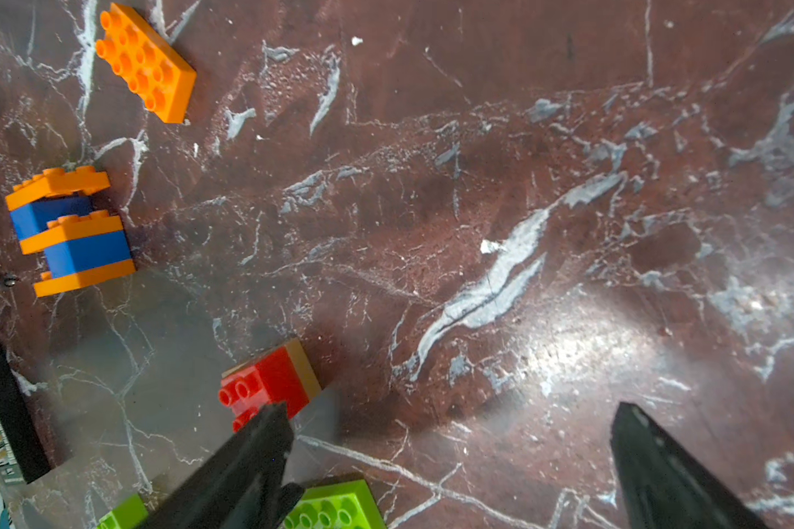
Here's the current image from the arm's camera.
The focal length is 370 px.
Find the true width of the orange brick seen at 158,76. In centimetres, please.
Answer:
Somewhere near 3 cm.
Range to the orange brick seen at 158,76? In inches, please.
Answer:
The orange brick seen at 158,76 sits about 8 in away.
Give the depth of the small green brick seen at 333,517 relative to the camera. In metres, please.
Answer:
That's 0.21 m.
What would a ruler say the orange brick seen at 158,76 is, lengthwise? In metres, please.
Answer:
Somewhere around 0.07 m.
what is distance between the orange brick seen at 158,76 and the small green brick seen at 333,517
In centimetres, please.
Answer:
Close to 24 cm.
